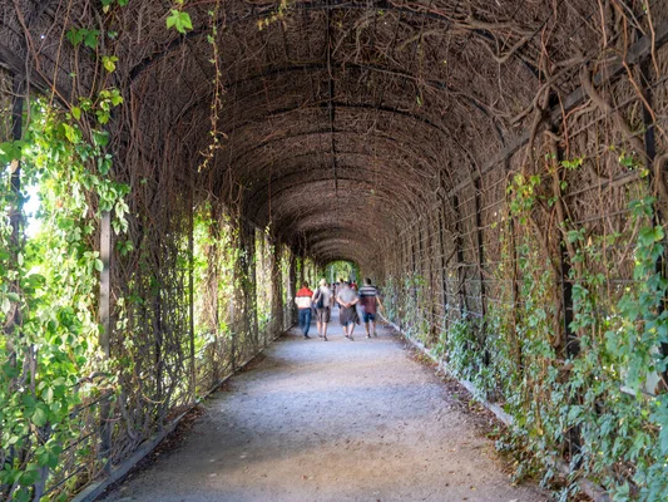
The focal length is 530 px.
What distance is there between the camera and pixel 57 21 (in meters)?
3.55

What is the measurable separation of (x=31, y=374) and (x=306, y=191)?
34.2 feet

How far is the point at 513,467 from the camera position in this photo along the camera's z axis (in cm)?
443

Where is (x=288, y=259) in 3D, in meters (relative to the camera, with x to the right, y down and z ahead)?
(-1.63, 0.29, 19.01)

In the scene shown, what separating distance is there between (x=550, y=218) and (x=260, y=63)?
3.47 m

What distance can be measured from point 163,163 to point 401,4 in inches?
112

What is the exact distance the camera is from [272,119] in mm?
7600

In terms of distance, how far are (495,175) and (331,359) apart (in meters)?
6.07

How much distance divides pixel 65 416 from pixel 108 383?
0.88m

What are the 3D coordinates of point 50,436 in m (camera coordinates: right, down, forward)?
(-1.85, 1.20, 3.42)

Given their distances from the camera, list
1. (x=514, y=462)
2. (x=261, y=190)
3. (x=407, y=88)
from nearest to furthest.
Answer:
(x=514, y=462) < (x=407, y=88) < (x=261, y=190)

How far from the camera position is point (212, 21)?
459 centimetres

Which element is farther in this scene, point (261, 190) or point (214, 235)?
point (261, 190)

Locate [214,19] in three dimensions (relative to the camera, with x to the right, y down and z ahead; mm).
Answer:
(-1004, -1951, 4435)

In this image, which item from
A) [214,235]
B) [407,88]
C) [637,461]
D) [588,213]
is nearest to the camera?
[637,461]

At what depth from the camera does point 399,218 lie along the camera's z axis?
14448 millimetres

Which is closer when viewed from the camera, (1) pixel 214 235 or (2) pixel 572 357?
(2) pixel 572 357

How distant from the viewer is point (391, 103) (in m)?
7.19

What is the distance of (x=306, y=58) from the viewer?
5904 millimetres

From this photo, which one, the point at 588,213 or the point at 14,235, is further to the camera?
the point at 588,213

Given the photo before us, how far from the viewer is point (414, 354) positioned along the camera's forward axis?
37.0 ft

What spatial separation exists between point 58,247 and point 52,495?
177cm

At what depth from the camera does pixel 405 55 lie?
565 cm
